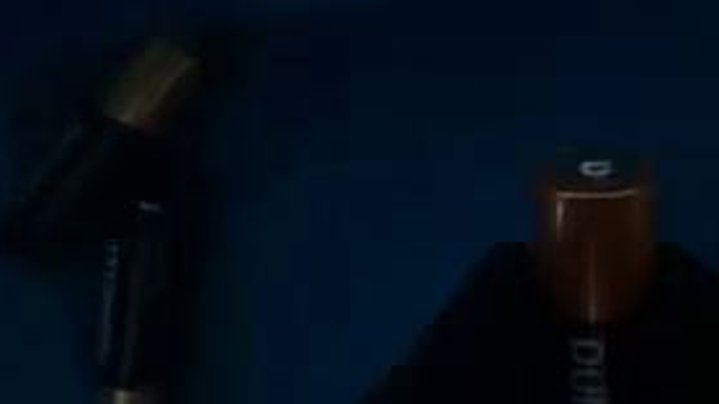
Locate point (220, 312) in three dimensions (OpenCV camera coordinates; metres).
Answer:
(-0.025, 0.020, 0.165)

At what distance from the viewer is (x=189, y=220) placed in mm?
161

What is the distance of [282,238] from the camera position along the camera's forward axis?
0.520 feet

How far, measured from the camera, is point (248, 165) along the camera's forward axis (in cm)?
15.6

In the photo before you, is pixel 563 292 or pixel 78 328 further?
pixel 78 328

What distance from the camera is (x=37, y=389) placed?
17.4cm

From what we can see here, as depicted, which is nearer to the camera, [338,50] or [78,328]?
[338,50]

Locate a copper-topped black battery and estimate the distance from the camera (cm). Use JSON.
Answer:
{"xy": [591, 340], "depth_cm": 8.7}

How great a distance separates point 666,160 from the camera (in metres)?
0.139

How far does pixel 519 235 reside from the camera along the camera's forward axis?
0.148 meters

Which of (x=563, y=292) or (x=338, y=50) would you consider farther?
(x=338, y=50)

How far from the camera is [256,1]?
0.148 metres

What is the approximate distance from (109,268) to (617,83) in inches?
3.79

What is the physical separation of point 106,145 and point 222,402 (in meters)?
0.053

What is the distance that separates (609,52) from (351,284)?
6.3cm

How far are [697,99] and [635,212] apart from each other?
0.061 m

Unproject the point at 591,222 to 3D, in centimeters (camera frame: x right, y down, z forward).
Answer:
(2.4, 0.2, 8.5)

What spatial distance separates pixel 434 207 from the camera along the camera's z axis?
150 millimetres
